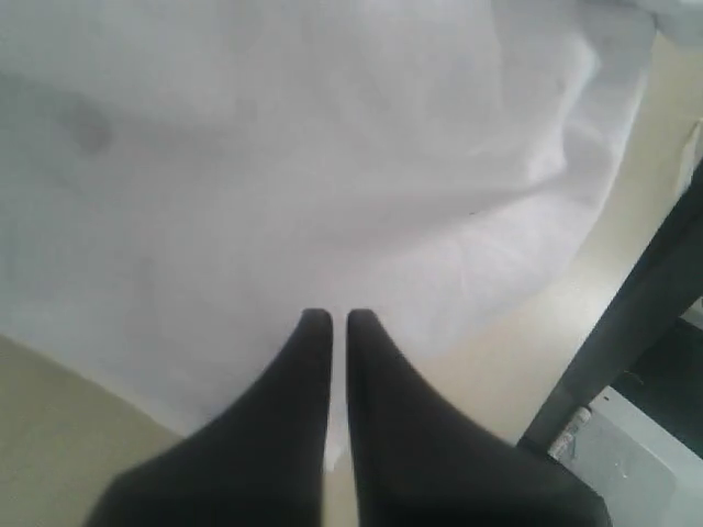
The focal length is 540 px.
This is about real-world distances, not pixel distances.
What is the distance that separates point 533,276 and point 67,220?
0.199 metres

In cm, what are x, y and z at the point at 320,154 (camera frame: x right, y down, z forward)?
(-0.8, -2.5, 15.7)

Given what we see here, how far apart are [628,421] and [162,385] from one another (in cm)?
53.0

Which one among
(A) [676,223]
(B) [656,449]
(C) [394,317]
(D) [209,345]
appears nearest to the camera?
(D) [209,345]

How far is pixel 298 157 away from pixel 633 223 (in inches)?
9.41

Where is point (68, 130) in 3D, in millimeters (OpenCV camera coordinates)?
(-58, -22, 112)

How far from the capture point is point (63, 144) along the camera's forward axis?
112mm

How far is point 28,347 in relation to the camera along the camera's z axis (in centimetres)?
11.9

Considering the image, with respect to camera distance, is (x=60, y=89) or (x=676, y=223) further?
(x=676, y=223)

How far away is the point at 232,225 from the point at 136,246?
0.025 metres

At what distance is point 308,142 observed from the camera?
0.153 metres

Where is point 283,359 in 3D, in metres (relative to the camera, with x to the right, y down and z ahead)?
(-0.011, 0.021, 0.093)

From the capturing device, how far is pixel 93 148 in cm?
11.6

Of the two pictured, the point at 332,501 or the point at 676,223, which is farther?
the point at 676,223

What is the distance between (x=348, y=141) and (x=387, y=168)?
2.0cm

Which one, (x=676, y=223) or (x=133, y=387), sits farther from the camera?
(x=676, y=223)

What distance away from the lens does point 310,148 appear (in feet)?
0.505

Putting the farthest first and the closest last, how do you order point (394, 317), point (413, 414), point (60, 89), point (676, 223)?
point (676, 223)
point (394, 317)
point (60, 89)
point (413, 414)

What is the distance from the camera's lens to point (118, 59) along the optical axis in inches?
4.50

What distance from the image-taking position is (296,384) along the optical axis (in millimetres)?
84

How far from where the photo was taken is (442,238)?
20.5 cm

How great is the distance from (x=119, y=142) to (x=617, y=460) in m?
0.538

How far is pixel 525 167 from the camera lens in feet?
0.747
